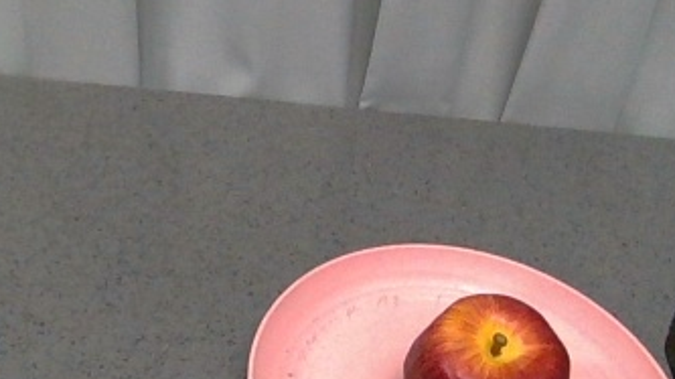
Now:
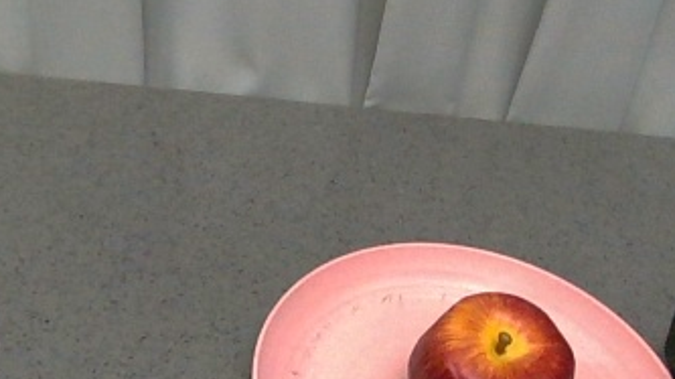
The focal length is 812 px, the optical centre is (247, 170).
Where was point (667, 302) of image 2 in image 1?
[662, 303]
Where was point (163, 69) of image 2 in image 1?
[158, 71]
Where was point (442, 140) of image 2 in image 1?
[438, 141]
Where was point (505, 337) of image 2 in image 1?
[500, 338]
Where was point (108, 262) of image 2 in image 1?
[103, 264]
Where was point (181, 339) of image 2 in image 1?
[176, 341]
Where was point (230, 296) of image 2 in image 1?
[225, 298]
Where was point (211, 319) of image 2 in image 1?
[207, 321]
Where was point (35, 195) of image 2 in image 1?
[30, 197]
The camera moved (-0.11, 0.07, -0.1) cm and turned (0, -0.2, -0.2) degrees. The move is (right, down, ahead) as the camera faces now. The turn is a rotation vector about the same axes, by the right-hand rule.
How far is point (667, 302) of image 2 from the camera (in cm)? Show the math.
Same point in image 1: (662, 303)
Lens distortion: small
With the camera's turn undone = (662, 303) rotated by (0, 0.2, 0.2) degrees = (665, 305)
Parallax in y = 305 - 302 = 3 px, too small to triangulate
Estimated depth ≈ 53.5 cm
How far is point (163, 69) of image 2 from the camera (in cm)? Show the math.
Same point in image 1: (158, 71)
Lens distortion: small
With the camera's turn undone = (158, 71) rotated by (0, 0.2, 0.2) degrees = (161, 71)
Parallax in x = 161 - 163 = -2 px, too small to triangulate
Estimated depth ≈ 75.7 cm
